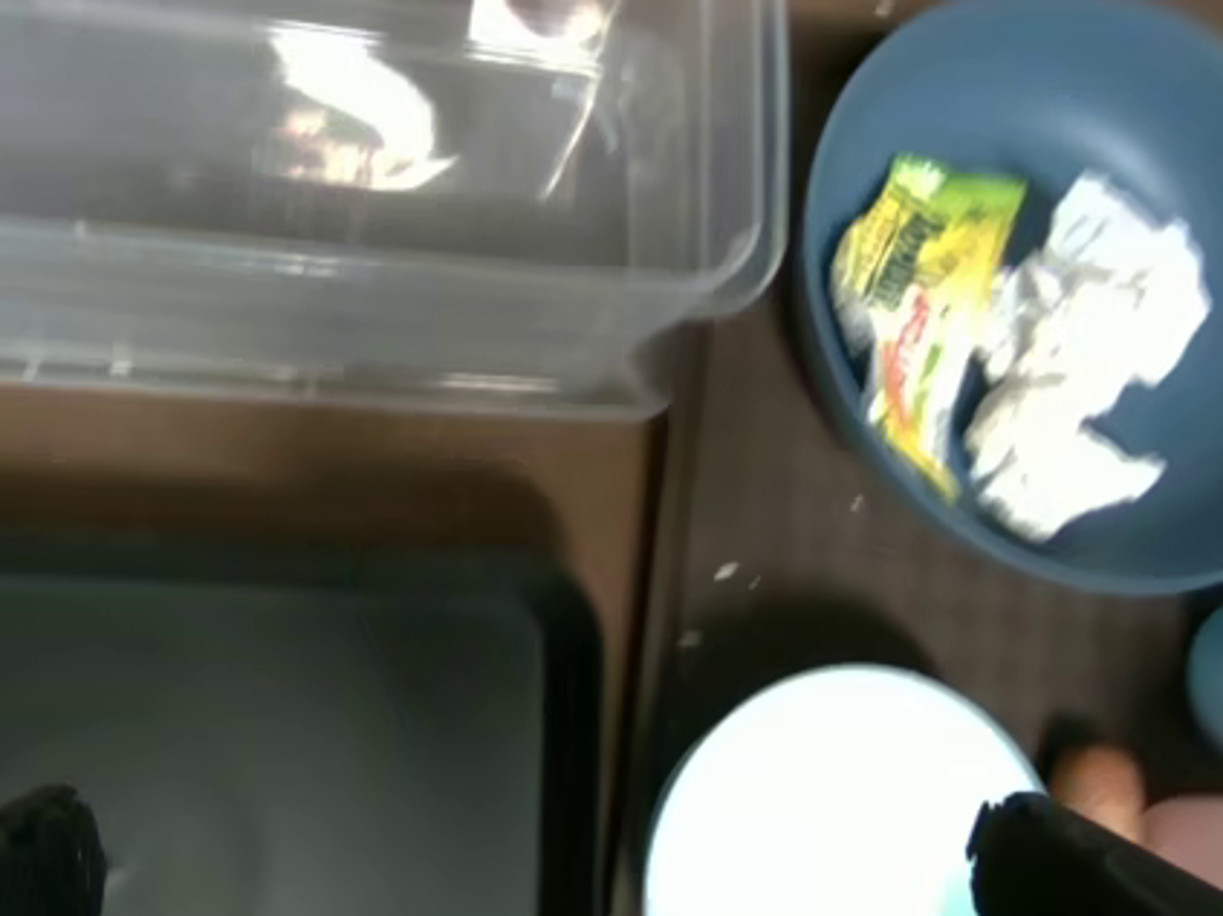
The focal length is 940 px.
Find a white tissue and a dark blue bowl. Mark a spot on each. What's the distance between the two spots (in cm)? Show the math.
White tissue: at (1103, 301), depth: about 30.5 cm
Dark blue bowl: at (1039, 88), depth: about 33.6 cm
Difference across the image: about 8.4 cm
Depth difference = 33.6 - 30.5 = 3.1 cm
Distance = sqrt(difference across the image^2 + depth difference^2) = sqrt(8.4^2 + 3.1^2) = 9.0 cm
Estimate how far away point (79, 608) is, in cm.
27.8
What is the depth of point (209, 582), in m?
0.285
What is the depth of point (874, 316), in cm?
31.5
